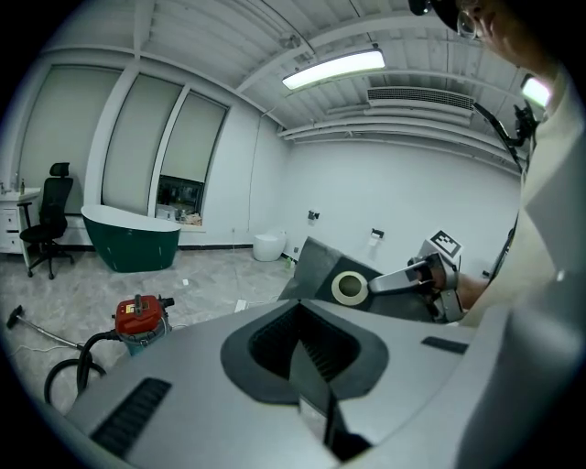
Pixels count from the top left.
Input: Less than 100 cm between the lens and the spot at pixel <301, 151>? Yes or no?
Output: No.
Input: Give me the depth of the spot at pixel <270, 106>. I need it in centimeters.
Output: 200 cm.
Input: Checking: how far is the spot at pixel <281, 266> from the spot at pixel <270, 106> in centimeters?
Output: 297 cm.
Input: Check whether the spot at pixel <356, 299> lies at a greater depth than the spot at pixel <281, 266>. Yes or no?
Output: No.
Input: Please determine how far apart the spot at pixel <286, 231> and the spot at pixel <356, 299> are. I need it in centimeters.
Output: 269 cm.
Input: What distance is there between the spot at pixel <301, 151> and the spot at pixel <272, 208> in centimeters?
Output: 140 cm.
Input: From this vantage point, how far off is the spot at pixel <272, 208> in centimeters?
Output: 307 cm.
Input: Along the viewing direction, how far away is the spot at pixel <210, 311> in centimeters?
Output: 106 cm.
